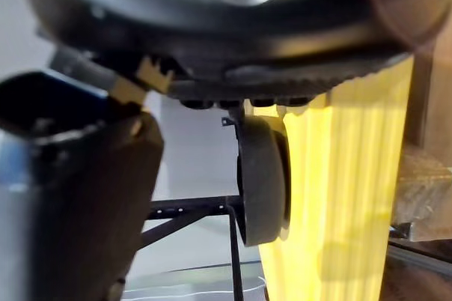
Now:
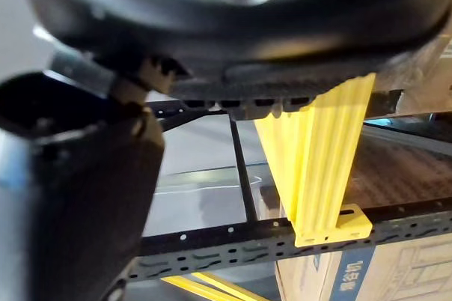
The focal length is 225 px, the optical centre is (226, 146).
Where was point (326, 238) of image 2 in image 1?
out of view
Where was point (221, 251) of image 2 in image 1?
out of view
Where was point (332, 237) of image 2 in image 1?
out of view
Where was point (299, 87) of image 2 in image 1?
on the gripper
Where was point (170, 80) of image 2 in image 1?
on the gripper
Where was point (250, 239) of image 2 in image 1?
out of view
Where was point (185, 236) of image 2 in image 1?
out of view
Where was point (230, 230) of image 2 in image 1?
out of view
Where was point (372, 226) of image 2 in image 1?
out of view
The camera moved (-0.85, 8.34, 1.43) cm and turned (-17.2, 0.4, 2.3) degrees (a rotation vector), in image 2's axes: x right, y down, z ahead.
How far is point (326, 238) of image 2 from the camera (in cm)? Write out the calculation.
In image 1: out of view, so can't triangulate
Depth ≈ 25.9 cm
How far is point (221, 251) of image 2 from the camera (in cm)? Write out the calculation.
In image 1: out of view, so can't triangulate
Depth ≈ 26.6 cm
